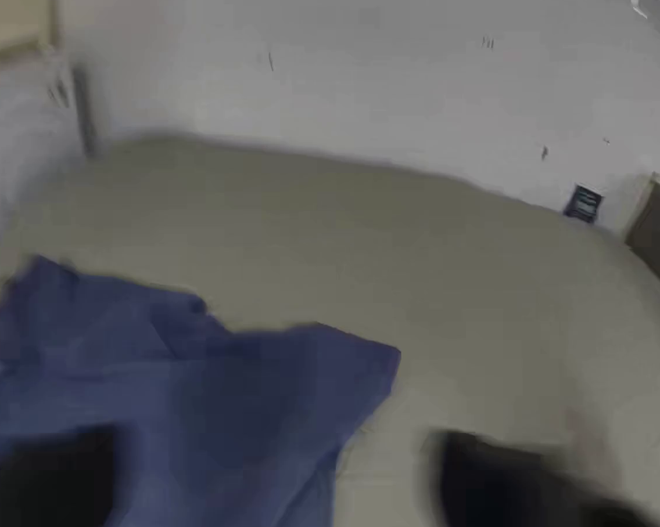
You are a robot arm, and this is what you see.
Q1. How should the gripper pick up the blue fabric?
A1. Pinch a raised fold and lift gently.

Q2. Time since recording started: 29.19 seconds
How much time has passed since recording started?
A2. 29.19 seconds

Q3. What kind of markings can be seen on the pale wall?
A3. The wall has a few small, dark scuffs or scratch-like marks.

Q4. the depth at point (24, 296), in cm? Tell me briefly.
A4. The camera's distance to point (24, 296) comes out to 34 cm.

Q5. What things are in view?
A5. There is a crumpled blue cloth on an olive-beige surface, a pale wall, a small dark object by the wall, and blurry black gripper parts in front.

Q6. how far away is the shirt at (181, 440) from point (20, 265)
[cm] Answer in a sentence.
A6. The direct distance between point (20, 265) and the shirt at (181, 440) works out to 43 cm.

